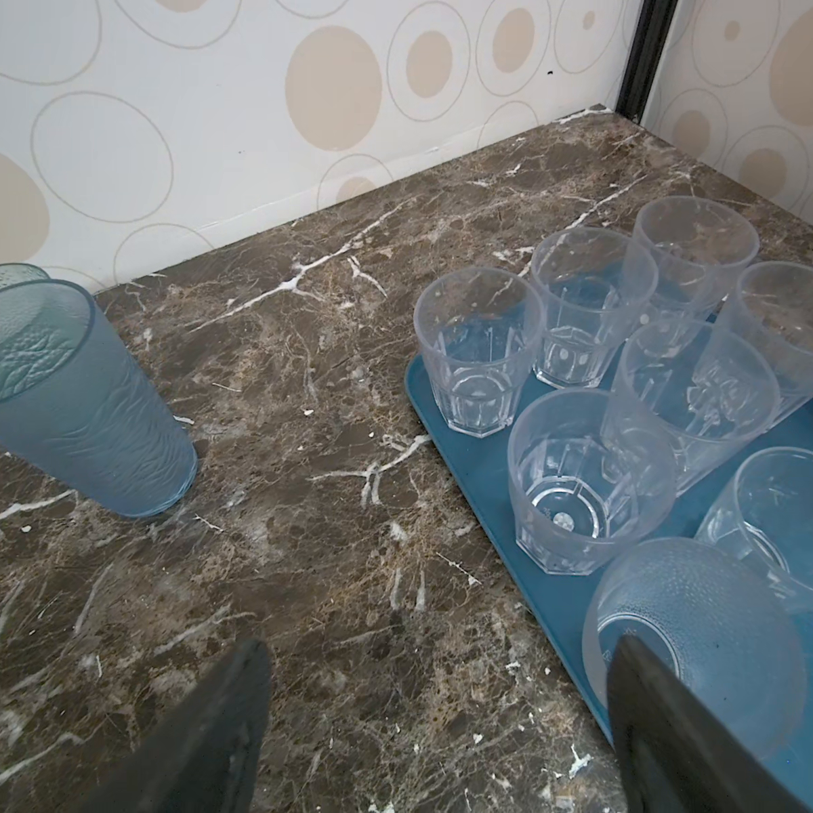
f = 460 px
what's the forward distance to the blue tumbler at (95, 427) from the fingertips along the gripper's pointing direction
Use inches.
6.0in or so.
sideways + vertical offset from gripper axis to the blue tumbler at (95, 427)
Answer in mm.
You'd move 185mm left and 35mm down.
